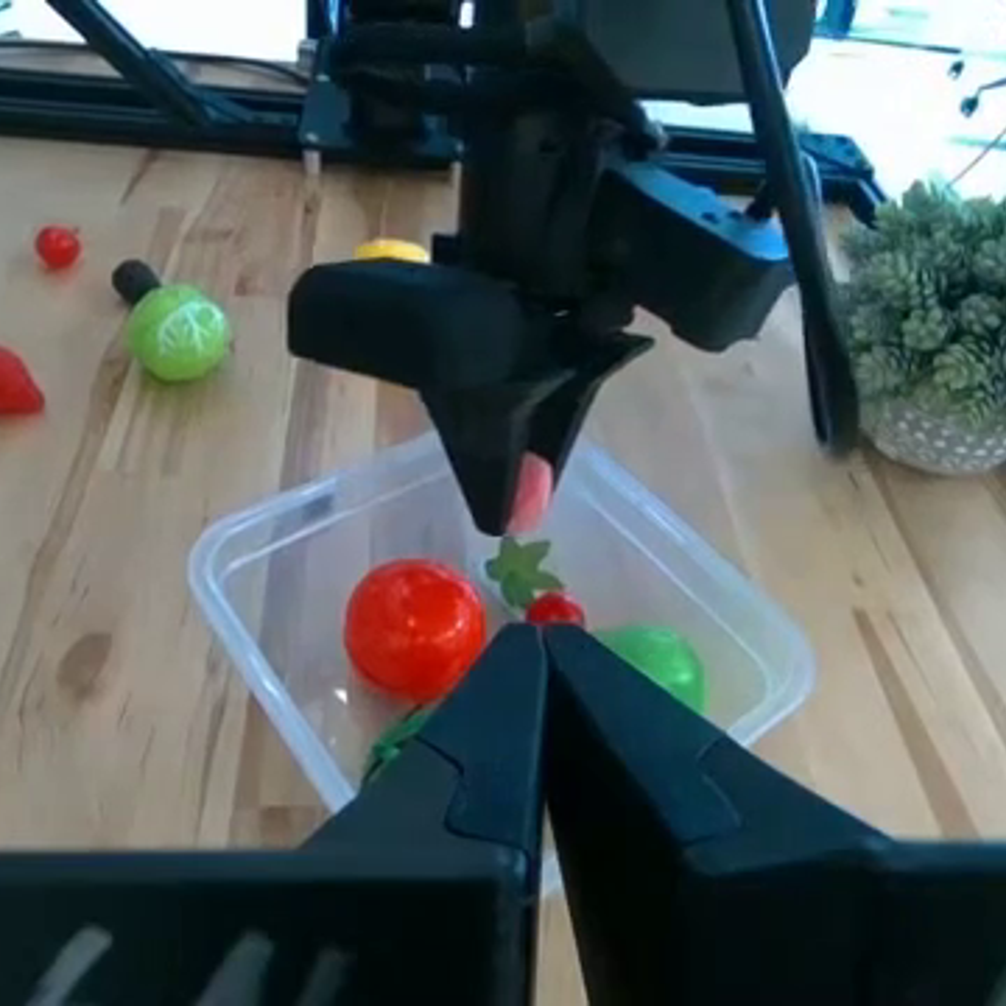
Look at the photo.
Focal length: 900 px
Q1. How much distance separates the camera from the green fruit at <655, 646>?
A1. 320mm

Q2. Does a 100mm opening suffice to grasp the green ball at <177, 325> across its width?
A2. yes

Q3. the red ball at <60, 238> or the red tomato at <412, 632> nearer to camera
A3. the red tomato

